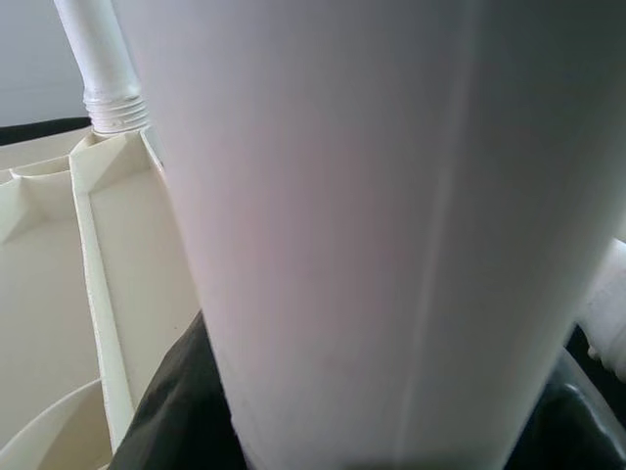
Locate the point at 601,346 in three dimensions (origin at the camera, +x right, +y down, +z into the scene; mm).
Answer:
(111, 45, 151)

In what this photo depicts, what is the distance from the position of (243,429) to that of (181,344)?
0.018 meters

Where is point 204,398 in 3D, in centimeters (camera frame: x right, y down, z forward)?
(-1.7, 2.6, 6.0)

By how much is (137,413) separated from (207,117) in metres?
0.047

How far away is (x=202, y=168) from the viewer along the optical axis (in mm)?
52

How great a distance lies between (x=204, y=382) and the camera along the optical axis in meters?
0.061

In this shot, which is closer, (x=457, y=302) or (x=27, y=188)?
(x=457, y=302)

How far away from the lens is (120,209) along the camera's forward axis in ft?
0.927

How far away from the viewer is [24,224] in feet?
0.919

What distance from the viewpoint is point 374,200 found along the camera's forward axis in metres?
0.044

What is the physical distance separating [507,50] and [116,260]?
242mm

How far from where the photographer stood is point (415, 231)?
0.045m

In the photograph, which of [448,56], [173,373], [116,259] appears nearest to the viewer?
[448,56]

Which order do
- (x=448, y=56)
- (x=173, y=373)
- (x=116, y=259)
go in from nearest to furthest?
(x=448, y=56)
(x=173, y=373)
(x=116, y=259)

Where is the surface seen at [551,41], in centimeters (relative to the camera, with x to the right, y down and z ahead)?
(2.3, -1.8, 3.8)

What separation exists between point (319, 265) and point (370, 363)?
0.051 feet

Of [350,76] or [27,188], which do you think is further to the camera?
[27,188]

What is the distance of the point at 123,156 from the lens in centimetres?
31.9

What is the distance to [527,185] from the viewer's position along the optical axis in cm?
4.3

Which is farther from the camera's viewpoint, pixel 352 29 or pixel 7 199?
pixel 7 199

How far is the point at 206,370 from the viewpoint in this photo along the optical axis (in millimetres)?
63

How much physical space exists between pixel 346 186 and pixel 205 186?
0.065 ft
